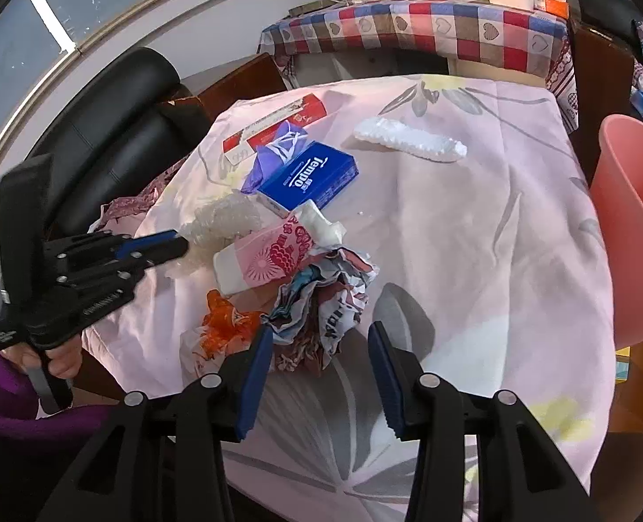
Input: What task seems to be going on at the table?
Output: Picking up or sorting litter
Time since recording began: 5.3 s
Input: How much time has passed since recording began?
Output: 5.3 s
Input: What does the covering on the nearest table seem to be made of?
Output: It seems to be made of fabric.
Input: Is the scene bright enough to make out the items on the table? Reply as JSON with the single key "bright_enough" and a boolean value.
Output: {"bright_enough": true}
Input: Who is nearer to the camera, the pink printed bag seen at (266,256) or the orange wrapper seen at (227,322)?
Output: the orange wrapper
